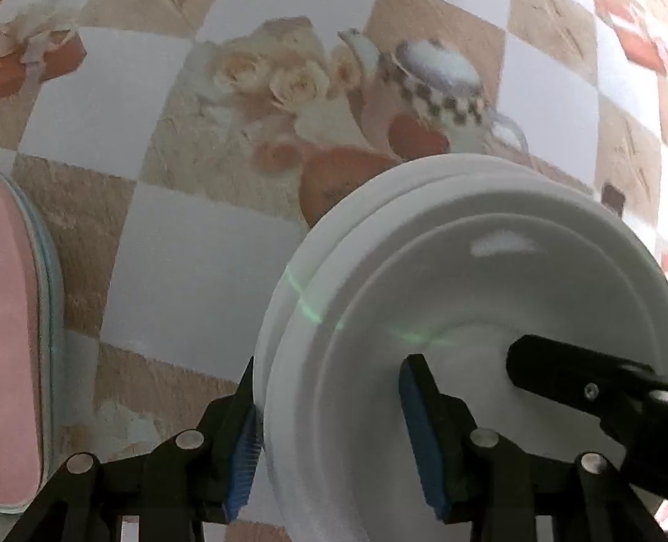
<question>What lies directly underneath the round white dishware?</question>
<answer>The checked table covering.</answer>
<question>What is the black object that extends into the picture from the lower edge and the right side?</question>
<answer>It is a robotic or hand-held gripper with black jaws.</answer>
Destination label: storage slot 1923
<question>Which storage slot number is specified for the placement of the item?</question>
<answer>The specified storage slot is 1923.</answer>
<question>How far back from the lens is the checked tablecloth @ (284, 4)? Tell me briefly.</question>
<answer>Approximately 126 mm.</answer>
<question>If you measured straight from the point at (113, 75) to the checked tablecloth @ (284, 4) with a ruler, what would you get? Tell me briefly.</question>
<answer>Around 74 mm, point to point.</answer>
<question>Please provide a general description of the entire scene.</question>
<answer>Round white dishes rest on a surface covered with a brown and white checked pattern, decorated with printed roses and a teapot. Black gripper jaws reach in from the bottom and right, with one jaw at the rim of the dishes. Part of a pink object with pale green edges is visible on the left.</answer>
